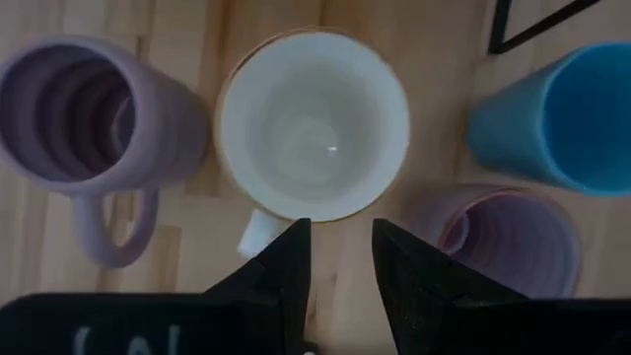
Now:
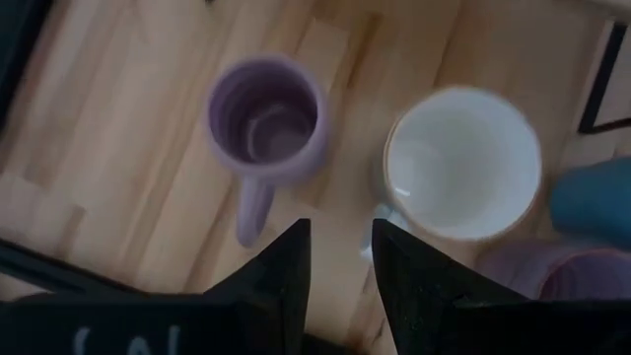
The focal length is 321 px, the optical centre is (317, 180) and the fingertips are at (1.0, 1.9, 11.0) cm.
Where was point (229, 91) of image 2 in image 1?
[35, 95]
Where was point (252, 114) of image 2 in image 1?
[108, 119]
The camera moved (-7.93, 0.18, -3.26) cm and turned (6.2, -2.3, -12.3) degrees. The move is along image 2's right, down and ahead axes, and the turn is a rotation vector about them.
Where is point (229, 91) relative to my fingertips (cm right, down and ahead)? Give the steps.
Match in image 1: (35, 95)
Lens distortion: small
With the camera's turn undone = (35, 95) rotated by (-6.2, 2.3, 12.3) degrees = (84, 80)
Disparity in x = 84 − 229 = -145 px
Pixels from centre = 84 − 317 = -233 px
Depth = (focal length × move right − pixels from centre × move ahead) / disparity = (321 × (-7.93) − (-233) × (-3.26)) / (-145) = (-2545.53 − 759.58) / (-145) = -3305.11 / (-145) = 22.8 cm
Right of the camera = (x − centre x) × depth / focal length = (229 − 317) × 22.8 / 321 = -6.3 cm
Down from the camera = (y − centre y) × depth / focal length = (91 − 180) × 22.8 / 321 = -6.3 cm
Offset = (right, down, depth) − fingertips = (-6.3, -6.3, 22.8) − (1.0, 1.9, 11.0) = (-7.3, -8.2, 11.8) cm
Between the fingers? no
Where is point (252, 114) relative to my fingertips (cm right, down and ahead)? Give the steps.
Match in image 1: (108, 119)
Lens distortion: small
With the camera's turn undone = (108, 119) rotated by (-6.2, 2.3, 12.3) degrees = (143, 116)
Disparity in x = 143 − 252 = -109 px
Pixels from centre = 143 − 317 = -174 px
Depth = (focal length × move right − pixels from centre × move ahead) / disparity = (321 × (-7.93) − (-174) × (-3.26)) / (-109) = (-2545.53 − 567.24) / (-109) = -3112.77 / (-109) = 28.6 cm
Right of the camera = (x − centre x) × depth / focal length = (252 − 317) × 28.6 / 321 = -5.8 cm
Down from the camera = (y − centre y) × depth / focal length = (114 − 180) × 28.6 / 321 = -5.9 cm
Offset = (right, down, depth) − fingertips = (-5.8, -5.9, 28.6) − (1.0, 1.9, 11.0) = (-6.8, -7.8, 17.6) cm
Between the fingers? no
